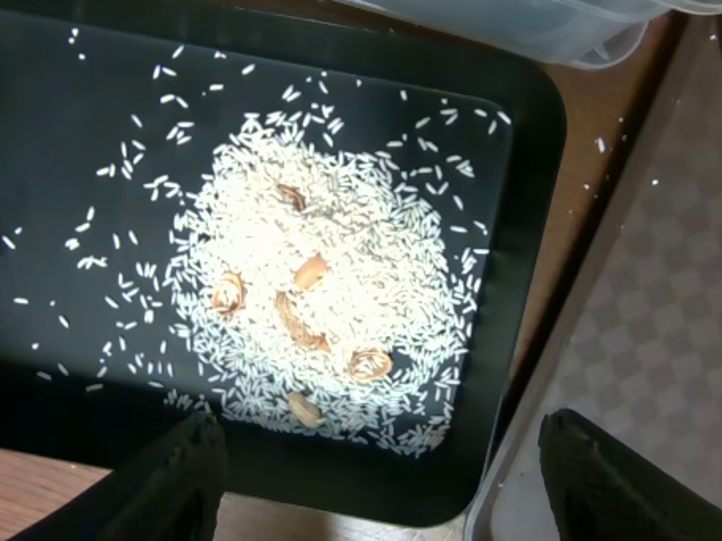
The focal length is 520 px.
Measured sideways from the fingers, the position of the black tray @ (x=10, y=159) is 16.5 centimetres left.
Seen from the wrist camera, the black tray @ (x=10, y=159) sits off the gripper axis vertically, at 1.1 centimetres up.
For the fingertips to be even with the black tray @ (x=10, y=159), the arm must advance 15.4 centimetres.
